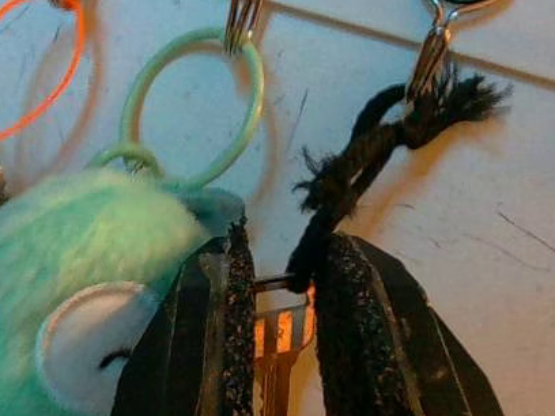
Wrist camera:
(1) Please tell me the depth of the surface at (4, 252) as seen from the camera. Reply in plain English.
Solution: Roughly 101 mm.
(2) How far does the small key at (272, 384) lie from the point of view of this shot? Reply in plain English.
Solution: 122 mm from the camera.
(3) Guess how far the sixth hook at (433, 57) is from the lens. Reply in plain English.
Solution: The depth is 122 mm.
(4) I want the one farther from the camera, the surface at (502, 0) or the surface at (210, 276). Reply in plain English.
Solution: The surface at (502, 0), it's more distant.
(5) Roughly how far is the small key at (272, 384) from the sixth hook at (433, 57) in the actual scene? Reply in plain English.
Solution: Best guess: 79 mm.
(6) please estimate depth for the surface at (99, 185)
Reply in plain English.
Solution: Around 113 mm.
